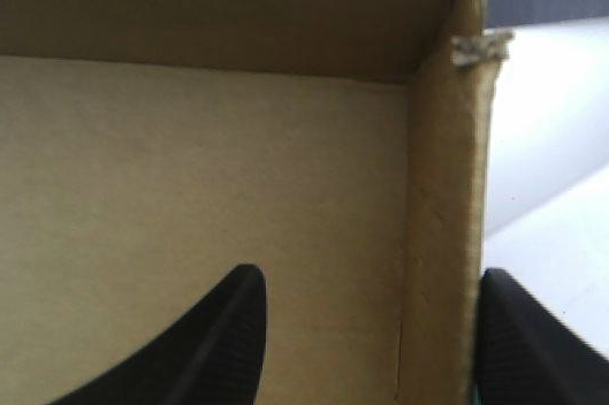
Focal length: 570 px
* **the brown box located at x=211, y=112 sideways distance from gripper:** left: 5.7 cm
* **the brown box along-axis offset from fingertips:** 9.4 cm
